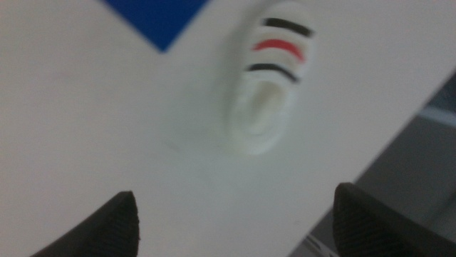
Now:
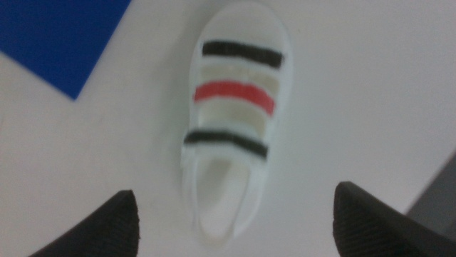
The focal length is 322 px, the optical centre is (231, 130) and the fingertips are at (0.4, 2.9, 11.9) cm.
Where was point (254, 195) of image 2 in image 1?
[280, 126]
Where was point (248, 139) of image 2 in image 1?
[288, 71]
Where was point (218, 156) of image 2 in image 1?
[268, 79]
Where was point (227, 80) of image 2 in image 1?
[278, 39]
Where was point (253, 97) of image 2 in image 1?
[292, 50]
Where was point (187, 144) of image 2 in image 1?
[249, 71]
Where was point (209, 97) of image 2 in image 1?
[265, 47]
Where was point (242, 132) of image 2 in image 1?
[284, 67]
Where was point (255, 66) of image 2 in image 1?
[295, 35]
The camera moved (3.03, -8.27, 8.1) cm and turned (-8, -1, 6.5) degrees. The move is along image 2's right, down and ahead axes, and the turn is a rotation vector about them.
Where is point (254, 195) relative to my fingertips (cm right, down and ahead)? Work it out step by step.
In image 1: (280, 126)
Lens distortion: small
With the camera's turn undone = (280, 126) rotated by (8, 1, -6.5) degrees = (283, 75)
Disparity in y = 75 - 195 = -120 px
Pixels from centre = 75 - 130 = -55 px
Depth = (focal length × move down - pixels from centre × move ahead) / disparity = (322 × (-8.27) - (-55) × 8.1) / (-120) = (-2662.94 - (-445.5)) / (-120) = -2217.44 / (-120) = 18.5 cm
Right of the camera = (x - centre x) × depth / focal length = (254 - 231) × 18.5 / 322 = 1.3 cm
Down from the camera = (y - centre y) × depth / focal length = (195 - 130) × 18.5 / 322 = 3.7 cm
From the fingertips = (right, down, depth) - fingertips = (1.3, 3.7, 18.5) - (0.4, 2.9, 11.9) = (0.9, 0.8, 6.6) cm
Between the fingers? no
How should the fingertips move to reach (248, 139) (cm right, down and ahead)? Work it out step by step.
In image 1: (288, 71)
Lens distortion: small
With the camera's turn undone = (288, 71) rotated by (8, 1, -6.5) degrees = (286, 16)
Disparity in y = 16 - 139 = -123 px
Pixels from centre = 16 - 130 = -114 px
Depth = (focal length × move down - pixels from centre × move ahead) / disparity = (322 × (-8.27) - (-114) × 8.1) / (-123) = (-2662.94 - (-923.4)) / (-123) = -1739.54 / (-123) = 14.1 cm
Right of the camera = (x - centre x) × depth / focal length = (248 - 231) × 14.1 / 322 = 0.7 cm
Down from the camera = (y - centre y) × depth / focal length = (139 - 130) × 14.1 / 322 = 0.4 cm
From the fingertips = (right, down, depth) - fingertips = (0.7, 0.4, 14.1) - (0.4, 2.9, 11.9) = (0.3, -2.5, 2.2) cm
Between the fingers? no
